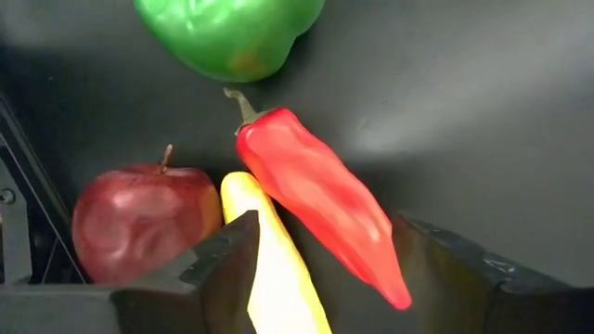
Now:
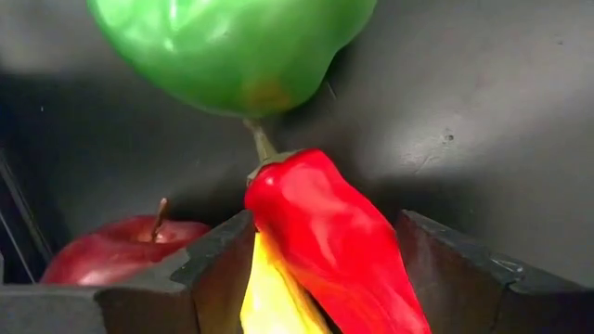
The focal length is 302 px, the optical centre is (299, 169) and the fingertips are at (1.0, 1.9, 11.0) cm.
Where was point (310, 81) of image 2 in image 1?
[279, 55]
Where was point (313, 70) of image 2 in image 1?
[281, 47]
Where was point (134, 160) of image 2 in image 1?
[134, 121]
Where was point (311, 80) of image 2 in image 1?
[280, 54]
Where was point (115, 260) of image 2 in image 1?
[135, 183]
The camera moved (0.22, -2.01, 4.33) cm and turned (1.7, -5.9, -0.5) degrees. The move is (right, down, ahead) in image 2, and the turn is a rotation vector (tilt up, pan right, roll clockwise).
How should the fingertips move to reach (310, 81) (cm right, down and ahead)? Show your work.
Match in image 1: (279, 55)
Lens distortion: small
With the camera's turn undone = (279, 55) rotated by (-1.7, 5.9, 0.5) degrees = (311, 65)
Parallax in y = 65 − 81 = -16 px
Pixels from centre = 65 − 169 = -104 px
Depth = (focal length × move down − pixels from centre × move ahead) ÷ parallax = (302 × (-2.01) − (-104) × 4.33) ÷ (-16) = (-607.02 − (-450.32)) ÷ (-16) = -156.7 ÷ (-16) = 9.8 cm
Right of the camera = (x − centre x) × depth ÷ focal length = (310 − 299) × 9.8 ÷ 302 = 0.4 cm
Down from the camera = (y − centre y) × depth ÷ focal length = (81 − 169) × 9.8 ÷ 302 = -2.9 cm
Offset = (right, down, depth) − fingertips = (0.4, -2.9, 9.8) − (1.0, 1.9, 11.0) = (-0.6, -4.8, -1.2) cm
Would the fingertips close on that exact spot? no
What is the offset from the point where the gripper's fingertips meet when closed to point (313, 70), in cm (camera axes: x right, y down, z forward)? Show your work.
Match in image 1: (281, 47)
Lens distortion: small
With the camera's turn undone = (281, 47) rotated by (-1.7, 5.9, 0.5) degrees = (313, 57)
Parallax in y = 57 − 70 = -13 px
Pixels from centre = 57 − 169 = -112 px
Depth = (focal length × move down − pixels from centre × move ahead) ÷ parallax = (302 × (-2.01) − (-112) × 4.33) ÷ (-13) = (-607.02 − (-484.96)) ÷ (-13) = -122.06 ÷ (-13) = 9.4 cm
Right of the camera = (x − centre x) × depth ÷ focal length = (313 − 299) × 9.4 ÷ 302 = 0.4 cm
Down from the camera = (y − centre y) × depth ÷ focal length = (70 − 169) × 9.4 ÷ 302 = -3.1 cm
Offset = (right, down, depth) − fingertips = (0.4, -3.1, 9.4) − (1.0, 1.9, 11.0) = (-0.6, -5.0, -1.6) cm
Would the fingertips close on that exact spot? no
